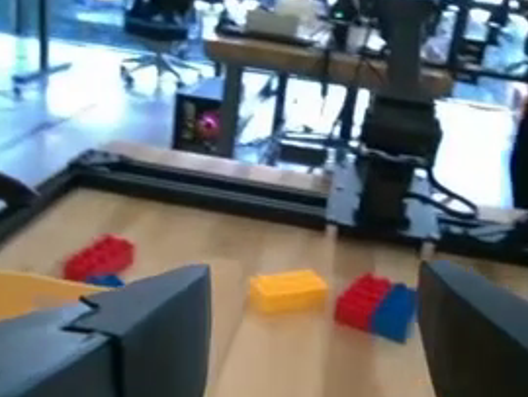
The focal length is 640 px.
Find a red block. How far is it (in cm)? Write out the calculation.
Pixel: (104, 259)
Edge pixels: (65, 264), (134, 249)
Size in the image = sqrt((134 - 65)**2 + (264 - 249)**2) = 71 px
Real size ~ 6.5 cm
Depth = focal length * real size / size in the image = 640 * 6.5 / 71 = 58.6 cm
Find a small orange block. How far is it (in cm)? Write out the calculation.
Pixel: (286, 292)
Edge pixels: (251, 297), (327, 286)
Size in the image = sqrt((327 - 251)**2 + (297 - 286)**2) = 77 px
Real size ~ 6.9 cm
Depth = focal length * real size / size in the image = 640 * 6.9 / 77 = 57.4 cm
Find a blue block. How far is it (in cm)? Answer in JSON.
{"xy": [396, 311], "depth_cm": 53.3}
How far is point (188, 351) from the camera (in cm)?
8.7
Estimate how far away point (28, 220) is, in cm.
63.9
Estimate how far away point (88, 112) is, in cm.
381.0
